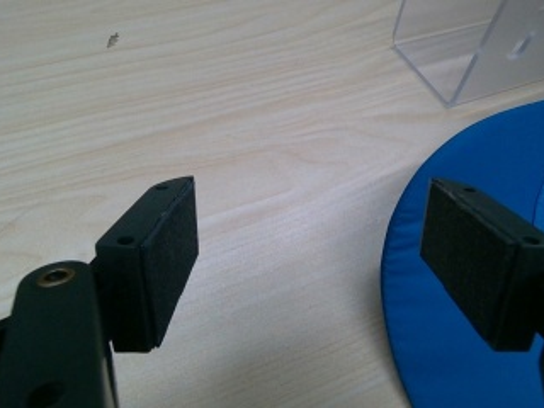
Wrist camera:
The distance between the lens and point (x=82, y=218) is 17.2 centimeters.
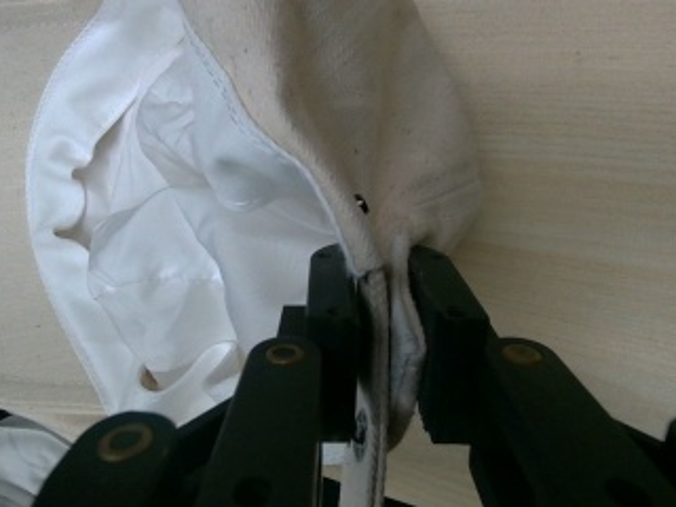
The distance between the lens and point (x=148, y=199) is 19.3 centimeters.
